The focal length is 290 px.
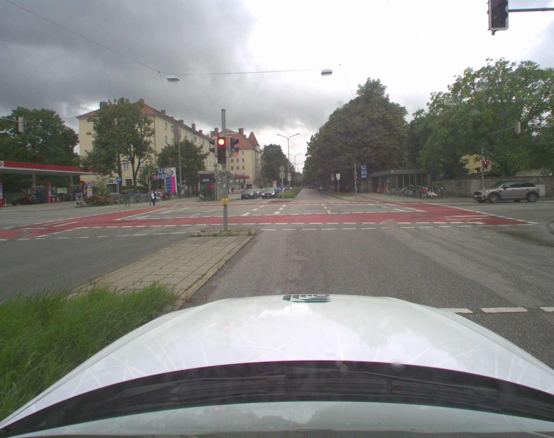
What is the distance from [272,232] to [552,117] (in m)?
28.6

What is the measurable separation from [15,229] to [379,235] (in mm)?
15990

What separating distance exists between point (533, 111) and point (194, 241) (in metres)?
30.3

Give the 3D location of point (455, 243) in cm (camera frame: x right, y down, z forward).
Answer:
(451, 61, 705)

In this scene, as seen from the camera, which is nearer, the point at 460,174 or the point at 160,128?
the point at 460,174

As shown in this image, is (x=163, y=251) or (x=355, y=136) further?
(x=355, y=136)

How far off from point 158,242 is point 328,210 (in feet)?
35.8

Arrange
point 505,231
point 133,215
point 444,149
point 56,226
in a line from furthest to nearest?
point 444,149 → point 133,215 → point 56,226 → point 505,231

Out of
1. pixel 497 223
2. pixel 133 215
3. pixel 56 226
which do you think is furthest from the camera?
pixel 133 215

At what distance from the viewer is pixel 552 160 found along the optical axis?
23.5 metres

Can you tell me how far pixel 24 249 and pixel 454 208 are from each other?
1897 centimetres

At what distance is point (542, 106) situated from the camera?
75.4ft

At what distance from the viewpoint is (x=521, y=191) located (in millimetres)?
19143

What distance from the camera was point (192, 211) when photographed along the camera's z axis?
21.0 m

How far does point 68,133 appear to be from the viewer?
210 feet

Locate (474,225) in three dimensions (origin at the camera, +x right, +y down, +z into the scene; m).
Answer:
(7.00, 0.25, 9.79)

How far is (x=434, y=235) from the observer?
827 cm

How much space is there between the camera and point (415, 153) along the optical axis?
3713 centimetres

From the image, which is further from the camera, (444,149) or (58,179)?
(58,179)

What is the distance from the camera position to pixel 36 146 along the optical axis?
61385 mm

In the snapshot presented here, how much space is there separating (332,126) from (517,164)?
3002cm

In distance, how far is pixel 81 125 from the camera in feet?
196

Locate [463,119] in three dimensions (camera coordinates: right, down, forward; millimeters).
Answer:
(16165, -8421, 22843)
